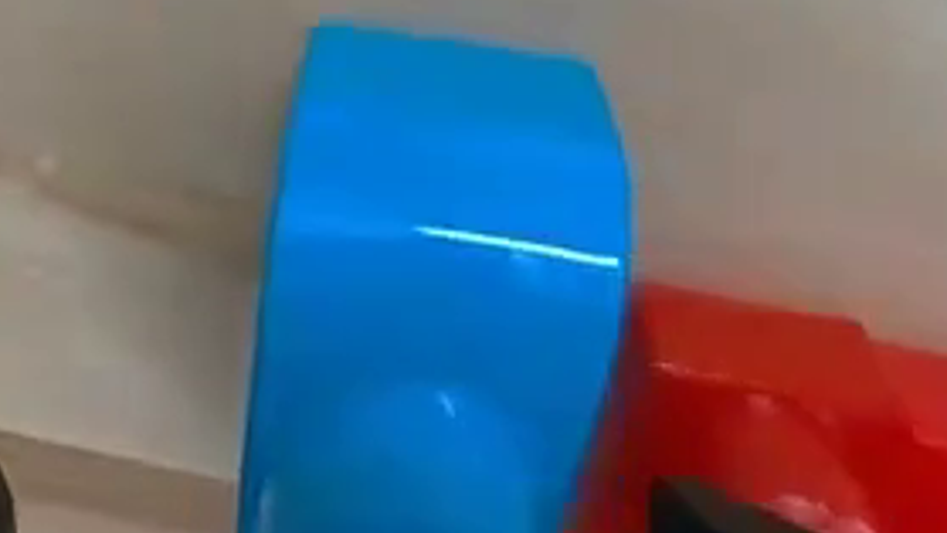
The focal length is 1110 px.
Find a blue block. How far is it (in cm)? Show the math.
Position in the image: (439, 320)
Edges: (256, 363), (596, 413)
Apparent size = √((596 - 256)² + (413 - 363)²) = 344 px
Actual size ≈ 3.1 cm
Distance = focal length · actual size / apparent size = 1110 · 3.1 / 344 = 10.0 cm
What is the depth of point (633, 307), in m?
0.132
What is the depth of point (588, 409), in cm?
9.9
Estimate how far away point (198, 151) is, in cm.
12.8
